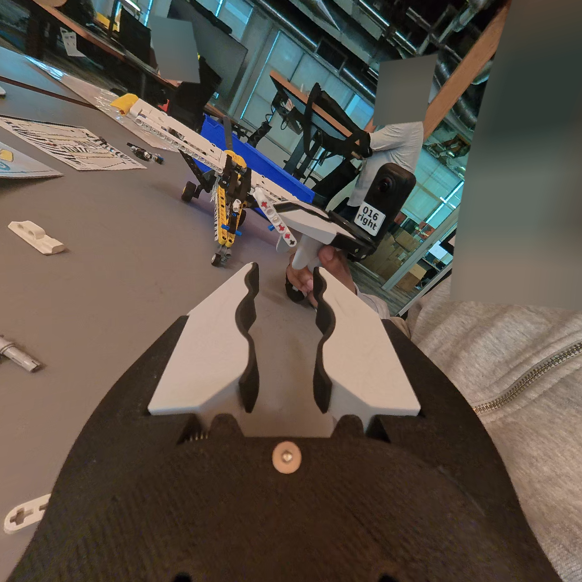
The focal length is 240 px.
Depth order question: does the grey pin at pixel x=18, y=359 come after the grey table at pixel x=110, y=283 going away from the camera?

No.

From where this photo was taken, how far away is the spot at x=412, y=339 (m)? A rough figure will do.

Approximately 0.31 metres.

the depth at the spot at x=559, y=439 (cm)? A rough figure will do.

Approximately 14 centimetres.

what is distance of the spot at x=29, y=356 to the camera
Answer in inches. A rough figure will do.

Approximately 5 inches.

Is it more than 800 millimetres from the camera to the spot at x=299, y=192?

No.

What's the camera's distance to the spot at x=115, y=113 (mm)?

Approximately 532 millimetres.

